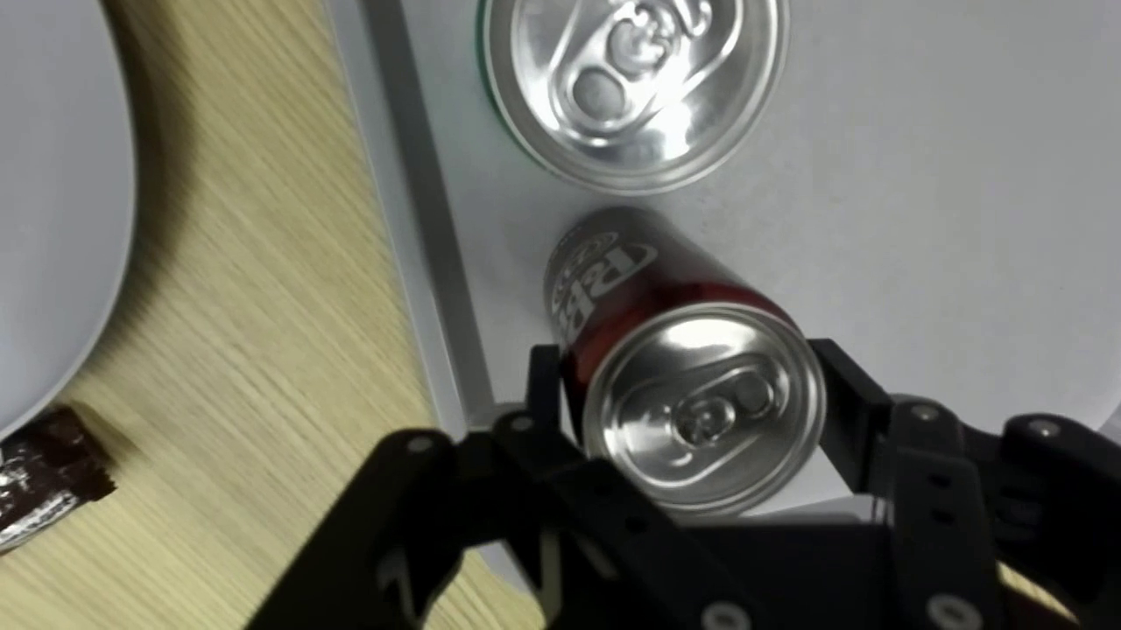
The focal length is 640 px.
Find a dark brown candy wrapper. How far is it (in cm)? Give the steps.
Position in the image: (52, 456)
Opposite edges: (13, 434), (61, 518)
Size in the image = √((61 − 13)² + (518 − 434)²) = 97 px
Actual size ≈ 3.3 cm
Depth = focal length × actual size ÷ size in the image = 640 × 3.3 ÷ 97 = 21.8 cm
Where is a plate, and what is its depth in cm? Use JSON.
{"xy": [67, 164], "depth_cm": 20.6}
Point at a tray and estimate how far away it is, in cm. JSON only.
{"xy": [905, 206], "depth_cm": 23.8}
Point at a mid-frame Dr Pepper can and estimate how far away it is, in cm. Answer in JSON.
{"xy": [694, 381], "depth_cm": 14.0}
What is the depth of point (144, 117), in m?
0.208
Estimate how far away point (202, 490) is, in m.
0.253
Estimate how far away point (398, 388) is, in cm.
24.7
